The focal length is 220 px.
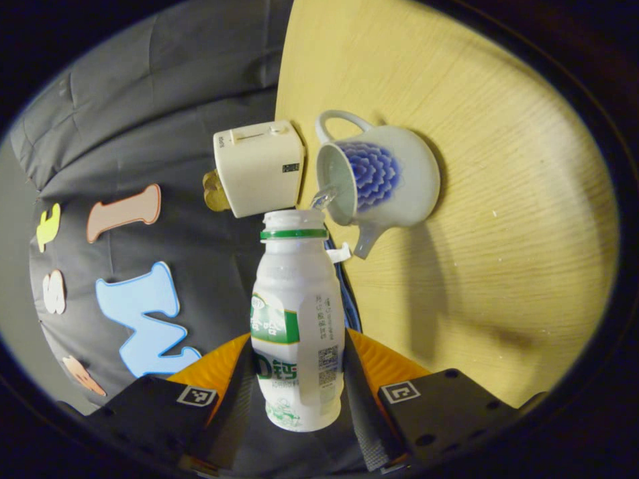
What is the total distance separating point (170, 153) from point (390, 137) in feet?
2.577

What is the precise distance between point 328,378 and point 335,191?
141 mm

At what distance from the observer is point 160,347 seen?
0.389m

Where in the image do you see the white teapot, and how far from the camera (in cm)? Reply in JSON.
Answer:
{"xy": [384, 178], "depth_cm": 11.9}

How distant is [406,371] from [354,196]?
0.365 ft

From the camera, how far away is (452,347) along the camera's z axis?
14.3 cm

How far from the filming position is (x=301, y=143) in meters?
0.376

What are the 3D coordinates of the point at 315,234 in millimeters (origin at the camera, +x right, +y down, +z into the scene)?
(-2, -3, 111)

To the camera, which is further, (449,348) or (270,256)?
(449,348)

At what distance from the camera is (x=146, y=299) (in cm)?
42.3

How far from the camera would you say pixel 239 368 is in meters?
0.083

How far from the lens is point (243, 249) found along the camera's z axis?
0.536 metres

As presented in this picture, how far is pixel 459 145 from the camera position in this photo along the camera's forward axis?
0.334ft

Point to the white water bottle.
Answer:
(297, 293)

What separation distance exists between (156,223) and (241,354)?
607mm

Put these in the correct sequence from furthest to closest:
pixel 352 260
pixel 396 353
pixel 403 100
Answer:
pixel 352 260
pixel 403 100
pixel 396 353

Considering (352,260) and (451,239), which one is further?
(352,260)

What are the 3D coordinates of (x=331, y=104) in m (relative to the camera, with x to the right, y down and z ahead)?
(0.021, -0.194, 0.223)

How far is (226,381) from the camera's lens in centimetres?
6.9
